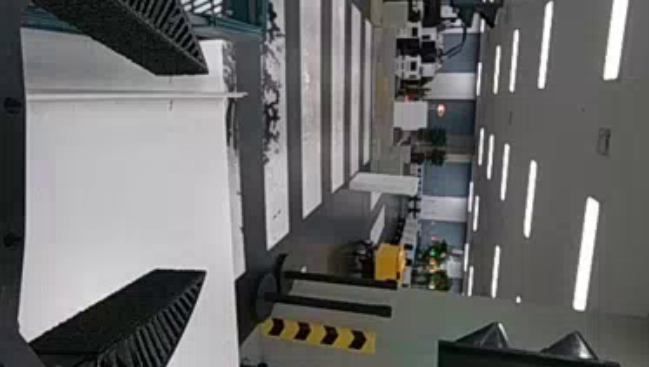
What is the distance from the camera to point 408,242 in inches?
423.94

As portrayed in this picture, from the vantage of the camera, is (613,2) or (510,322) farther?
(613,2)

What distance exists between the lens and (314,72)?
3417 mm

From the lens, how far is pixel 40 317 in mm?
380

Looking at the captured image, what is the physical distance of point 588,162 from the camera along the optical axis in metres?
3.786

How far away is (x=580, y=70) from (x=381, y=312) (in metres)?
3.784

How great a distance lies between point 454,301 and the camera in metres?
2.916

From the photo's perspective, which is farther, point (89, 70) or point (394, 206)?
point (394, 206)

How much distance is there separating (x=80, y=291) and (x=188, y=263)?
185 millimetres

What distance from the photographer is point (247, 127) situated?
90.71 inches

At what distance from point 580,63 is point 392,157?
408.0cm

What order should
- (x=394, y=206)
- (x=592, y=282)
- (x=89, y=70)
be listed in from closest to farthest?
1. (x=89, y=70)
2. (x=592, y=282)
3. (x=394, y=206)

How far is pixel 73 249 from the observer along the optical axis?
0.408 metres

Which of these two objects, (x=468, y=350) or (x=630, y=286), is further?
(x=630, y=286)

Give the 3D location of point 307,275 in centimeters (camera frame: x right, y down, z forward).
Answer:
(-12.9, 71.3, 295.2)

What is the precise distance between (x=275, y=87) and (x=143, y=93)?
225.6 centimetres

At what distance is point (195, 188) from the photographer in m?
0.603

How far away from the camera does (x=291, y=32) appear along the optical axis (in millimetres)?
2856

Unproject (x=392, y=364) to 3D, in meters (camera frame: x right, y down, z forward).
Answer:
(0.437, 1.158, 2.419)

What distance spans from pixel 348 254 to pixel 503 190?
4.681 metres

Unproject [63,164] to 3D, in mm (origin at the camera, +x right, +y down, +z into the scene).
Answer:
(-263, -20, 390)

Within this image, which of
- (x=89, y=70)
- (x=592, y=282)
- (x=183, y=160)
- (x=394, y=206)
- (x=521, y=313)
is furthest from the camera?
(x=394, y=206)

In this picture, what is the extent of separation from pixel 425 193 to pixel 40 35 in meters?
14.180
